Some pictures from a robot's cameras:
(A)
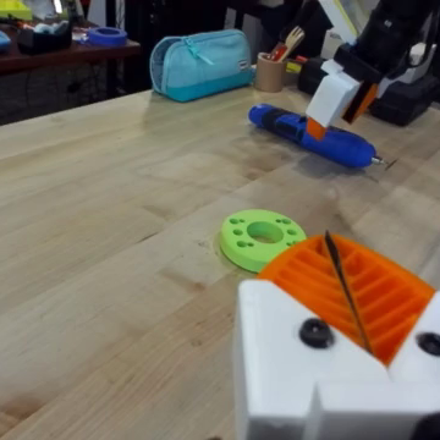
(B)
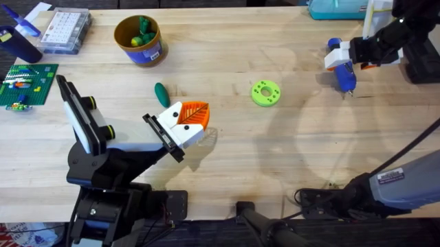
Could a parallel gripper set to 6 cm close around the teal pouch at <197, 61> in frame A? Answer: no
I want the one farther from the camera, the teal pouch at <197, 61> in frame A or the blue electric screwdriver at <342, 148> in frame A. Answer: the teal pouch
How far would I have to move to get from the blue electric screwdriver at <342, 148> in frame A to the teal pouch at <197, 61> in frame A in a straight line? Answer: 29.0 cm
